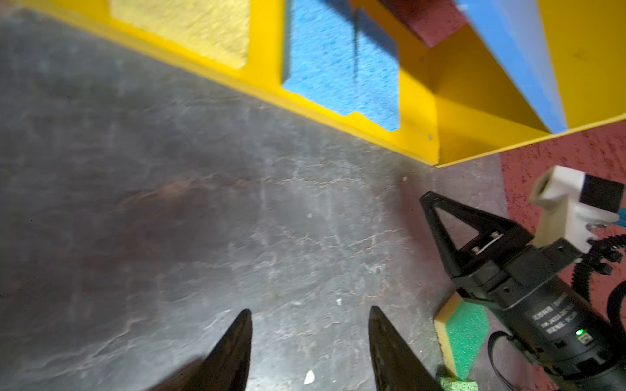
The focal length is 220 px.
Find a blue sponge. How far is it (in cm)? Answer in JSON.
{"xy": [377, 49], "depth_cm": 26.4}
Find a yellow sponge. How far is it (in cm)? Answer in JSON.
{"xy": [207, 26], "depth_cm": 14.3}
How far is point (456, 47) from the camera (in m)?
0.354
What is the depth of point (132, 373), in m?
0.118
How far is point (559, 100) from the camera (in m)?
0.245
